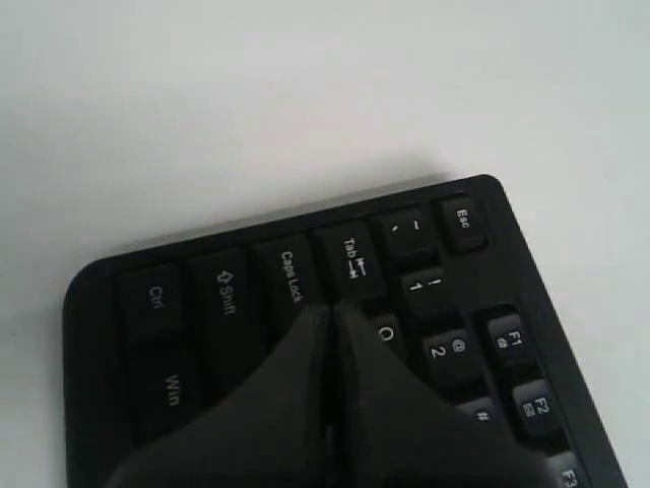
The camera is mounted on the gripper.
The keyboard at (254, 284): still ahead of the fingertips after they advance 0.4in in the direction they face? yes
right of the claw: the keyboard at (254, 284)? no
